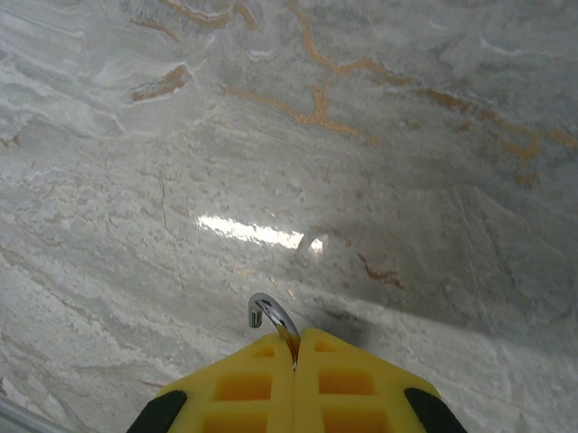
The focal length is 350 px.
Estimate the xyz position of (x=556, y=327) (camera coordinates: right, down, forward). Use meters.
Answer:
(0.069, 0.029, 0.090)

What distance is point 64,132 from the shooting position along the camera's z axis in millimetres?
130

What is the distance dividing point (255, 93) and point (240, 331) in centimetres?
8.4

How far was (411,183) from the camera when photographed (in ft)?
0.302

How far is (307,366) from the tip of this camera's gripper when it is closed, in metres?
0.022

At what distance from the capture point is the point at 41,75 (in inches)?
4.94

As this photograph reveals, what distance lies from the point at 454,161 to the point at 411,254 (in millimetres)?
28

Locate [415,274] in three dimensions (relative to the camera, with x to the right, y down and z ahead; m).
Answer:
(0.035, 0.017, 0.099)

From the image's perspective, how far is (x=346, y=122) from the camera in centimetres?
9.3

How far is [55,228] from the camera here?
0.150 metres

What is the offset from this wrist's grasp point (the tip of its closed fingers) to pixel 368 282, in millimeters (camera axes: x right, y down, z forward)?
(22, -16, 12)

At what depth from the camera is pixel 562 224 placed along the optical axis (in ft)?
0.271

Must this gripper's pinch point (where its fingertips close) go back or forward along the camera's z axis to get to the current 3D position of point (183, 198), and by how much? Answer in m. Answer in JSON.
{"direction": "forward", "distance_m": 0.027}

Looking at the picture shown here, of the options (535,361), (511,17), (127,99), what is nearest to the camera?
(511,17)

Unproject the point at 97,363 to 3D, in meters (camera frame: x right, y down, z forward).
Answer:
(-0.095, 0.072, 0.171)

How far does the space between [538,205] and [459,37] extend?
0.043m

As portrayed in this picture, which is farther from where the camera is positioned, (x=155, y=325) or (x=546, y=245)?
(x=155, y=325)

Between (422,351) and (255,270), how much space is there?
58 millimetres

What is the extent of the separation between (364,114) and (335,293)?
5.5cm

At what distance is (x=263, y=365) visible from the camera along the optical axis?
0.239 feet

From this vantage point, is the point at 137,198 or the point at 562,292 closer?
the point at 562,292

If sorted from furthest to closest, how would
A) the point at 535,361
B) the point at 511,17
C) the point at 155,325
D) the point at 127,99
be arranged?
the point at 155,325
the point at 127,99
the point at 535,361
the point at 511,17

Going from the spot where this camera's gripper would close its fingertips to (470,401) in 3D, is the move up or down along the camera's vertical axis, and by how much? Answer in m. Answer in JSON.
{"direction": "down", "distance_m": 0.020}

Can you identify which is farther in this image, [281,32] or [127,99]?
[127,99]

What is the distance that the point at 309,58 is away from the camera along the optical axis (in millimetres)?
91

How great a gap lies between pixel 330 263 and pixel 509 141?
0.188ft

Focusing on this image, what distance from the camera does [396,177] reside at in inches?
3.66
